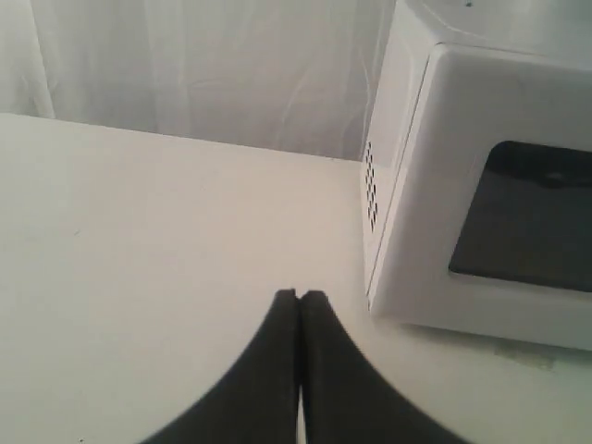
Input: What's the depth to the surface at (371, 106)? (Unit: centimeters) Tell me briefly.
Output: It's about 74.5 cm away.
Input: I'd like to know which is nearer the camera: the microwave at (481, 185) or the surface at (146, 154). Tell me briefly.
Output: Looks like the microwave at (481, 185).
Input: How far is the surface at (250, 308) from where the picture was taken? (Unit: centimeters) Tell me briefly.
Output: Looks like 43.3 cm.
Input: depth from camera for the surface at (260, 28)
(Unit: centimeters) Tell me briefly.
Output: 71.1 cm or so.
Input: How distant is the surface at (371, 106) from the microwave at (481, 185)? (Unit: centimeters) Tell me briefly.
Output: Around 44.5 cm.
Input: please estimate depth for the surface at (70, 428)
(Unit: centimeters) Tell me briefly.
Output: Depth: 31.0 cm.
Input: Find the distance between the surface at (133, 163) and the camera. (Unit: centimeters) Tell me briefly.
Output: 68.1 cm, roughly.
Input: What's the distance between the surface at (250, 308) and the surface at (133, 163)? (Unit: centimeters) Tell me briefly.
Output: approx 35.4 cm
